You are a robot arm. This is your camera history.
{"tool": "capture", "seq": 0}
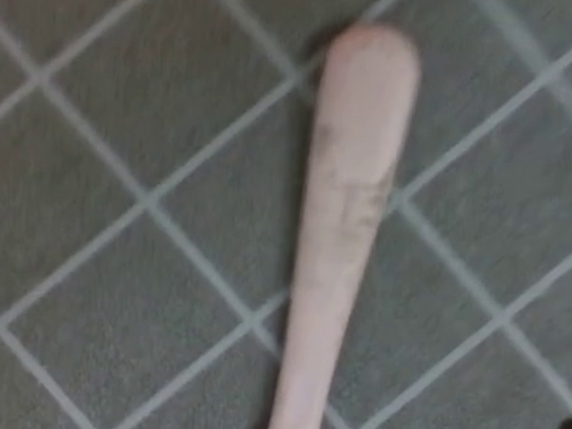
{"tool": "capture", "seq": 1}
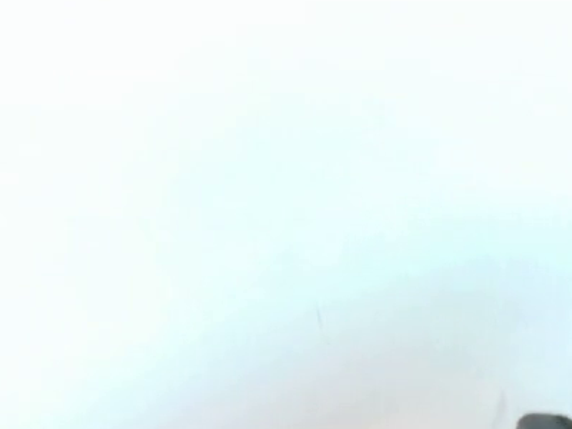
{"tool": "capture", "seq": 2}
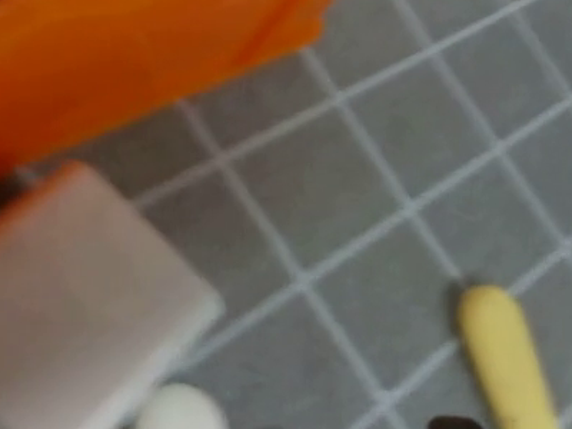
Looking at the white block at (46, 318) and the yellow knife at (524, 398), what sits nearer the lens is the white block.
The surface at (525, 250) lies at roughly 306 millimeters from the camera.
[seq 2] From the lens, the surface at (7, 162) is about 224 millimeters away.
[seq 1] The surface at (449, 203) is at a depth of 386 millimeters.
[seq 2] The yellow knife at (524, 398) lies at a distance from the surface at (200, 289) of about 138 millimeters.
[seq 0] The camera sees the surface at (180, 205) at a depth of 243 millimeters.
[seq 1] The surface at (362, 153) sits 352 millimeters from the camera.
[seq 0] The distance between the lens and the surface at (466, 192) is 240 millimeters.
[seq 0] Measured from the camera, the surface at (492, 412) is 239 millimeters away.
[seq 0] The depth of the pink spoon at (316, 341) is 230 millimeters.
